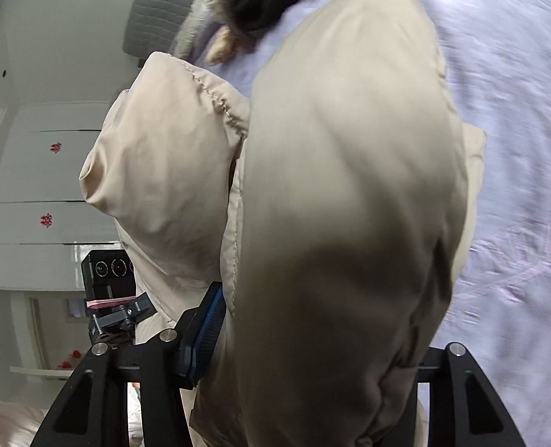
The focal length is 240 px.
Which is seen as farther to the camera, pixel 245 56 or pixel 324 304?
pixel 245 56

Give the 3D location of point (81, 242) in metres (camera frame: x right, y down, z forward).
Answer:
(-1.693, 0.163, 1.632)

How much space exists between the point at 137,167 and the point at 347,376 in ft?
0.352

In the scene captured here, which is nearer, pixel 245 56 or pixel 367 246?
pixel 367 246

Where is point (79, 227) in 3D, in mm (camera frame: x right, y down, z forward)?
(-1720, 35, 1624)

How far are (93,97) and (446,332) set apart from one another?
276.0cm

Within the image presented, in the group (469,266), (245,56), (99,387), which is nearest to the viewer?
(99,387)

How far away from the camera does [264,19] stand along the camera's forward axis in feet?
1.028

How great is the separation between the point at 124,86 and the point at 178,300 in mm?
2554

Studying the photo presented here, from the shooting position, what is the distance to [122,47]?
1314 millimetres

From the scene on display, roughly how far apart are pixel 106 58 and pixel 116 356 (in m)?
2.423

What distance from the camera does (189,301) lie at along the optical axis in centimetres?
12.8

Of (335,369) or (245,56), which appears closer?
(335,369)

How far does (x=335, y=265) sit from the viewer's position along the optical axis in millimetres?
50

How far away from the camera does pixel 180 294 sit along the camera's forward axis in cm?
12.9

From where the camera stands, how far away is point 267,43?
0.329 m

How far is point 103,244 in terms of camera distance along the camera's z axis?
1759mm

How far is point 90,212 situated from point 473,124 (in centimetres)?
237.6

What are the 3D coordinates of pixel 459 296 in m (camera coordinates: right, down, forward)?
(0.123, 0.049, 0.123)

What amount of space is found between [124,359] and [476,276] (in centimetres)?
19.0

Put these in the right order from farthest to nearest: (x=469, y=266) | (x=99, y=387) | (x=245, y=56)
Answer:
(x=245, y=56) → (x=469, y=266) → (x=99, y=387)

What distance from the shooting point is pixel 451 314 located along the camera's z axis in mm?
125

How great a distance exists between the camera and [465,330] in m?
0.112
